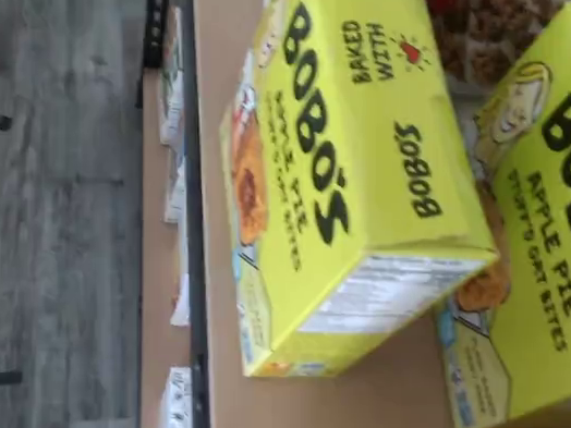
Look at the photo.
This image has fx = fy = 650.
Question: What depth does the camera see the surface at (40, 2) at?
Options: 31.0 in | 53.4 in
Answer: 53.4 in

Question: distance camera the surface at (304, 319)
Options: 17.5 in | 5.6 in | 9.9 in
Answer: 9.9 in

Question: How much distance separates the camera from the surface at (238, 266)?
Options: 12.9 in | 18.6 in
Answer: 12.9 in

Question: Say how far the surface at (304, 319) is from the surface at (371, 276).
Options: 1.7 in | 1.2 in | 0.9 in | 2.5 in
Answer: 1.7 in

Question: How far is the surface at (40, 2) located from the surface at (238, 266)?
Options: 24.0 in | 48.0 in
Answer: 48.0 in

Question: Tell me which of the surface at (371, 276) and the surface at (3, 16) is more distant from the lens.
Options: the surface at (371, 276) | the surface at (3, 16)
Answer: the surface at (3, 16)

Question: I want to know how far the surface at (69, 247) is from the surface at (88, 111).
Options: 6.0 in | 11.4 in
Answer: 11.4 in

Question: Estimate the distance from the camera to the surface at (69, 247).
Options: 12.7 in | 43.2 in | 23.4 in | 6.8 in
Answer: 43.2 in

